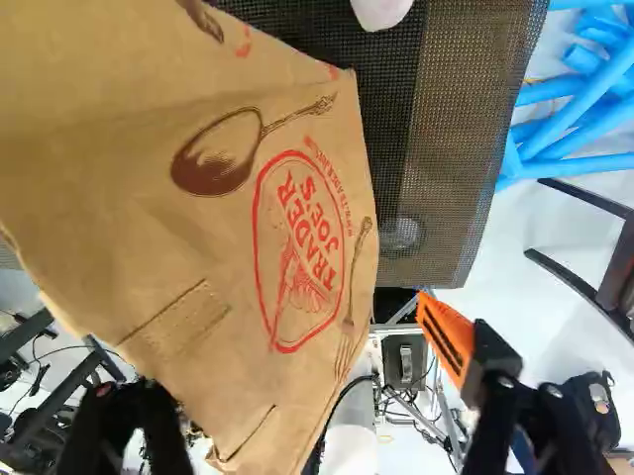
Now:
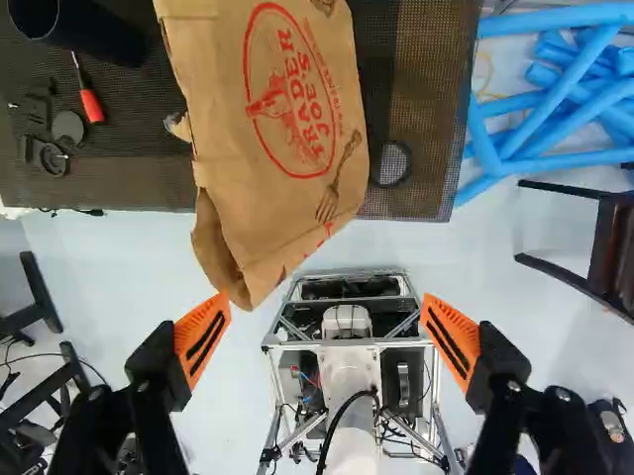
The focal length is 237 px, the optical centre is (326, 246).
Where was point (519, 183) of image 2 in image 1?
[539, 180]
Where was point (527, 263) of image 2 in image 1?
[536, 260]
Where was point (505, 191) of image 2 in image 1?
[523, 187]
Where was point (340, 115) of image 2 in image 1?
[347, 212]
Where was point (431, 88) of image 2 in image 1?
[458, 156]
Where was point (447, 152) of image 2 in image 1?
[470, 224]
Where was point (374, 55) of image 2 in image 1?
[389, 117]
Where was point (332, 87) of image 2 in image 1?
[338, 185]
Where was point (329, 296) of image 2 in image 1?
hidden
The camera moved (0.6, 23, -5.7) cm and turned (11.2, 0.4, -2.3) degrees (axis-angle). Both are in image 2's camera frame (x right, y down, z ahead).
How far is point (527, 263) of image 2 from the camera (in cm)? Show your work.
In image 1: (536, 260)
Lens distortion: small
Corrected for the turn = (536, 260) rotated by (-11.2, -0.4, 2.3) degrees = (539, 316)
Parallax in y = 316 - 263 = 53 px
Pixels from centre = 316 - 246 = 70 px
Depth = (focal length · move down - pixels from centre · move ahead) / parallax = (237 · 23 - 70 · (-5.7)) / 53 = (5451 - (-399)) / 53 = 5850 / 53 = 110.4 cm
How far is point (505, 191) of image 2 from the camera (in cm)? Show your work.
In image 1: (523, 187)
Lens distortion: small
Corrected for the turn = (523, 187) rotated by (-11.2, -0.4, 2.3) degrees = (517, 242)
Parallax in y = 242 - 191 = 51 px
Pixels from centre = 242 - 246 = -4 px
Depth = (focal length · move down - pixels from centre · move ahead) / parallax = (237 · 23 - (-4) · (-5.7)) / 51 = (5451 - 22.8) / 51 = 5428.2 / 51 = 106.4 cm
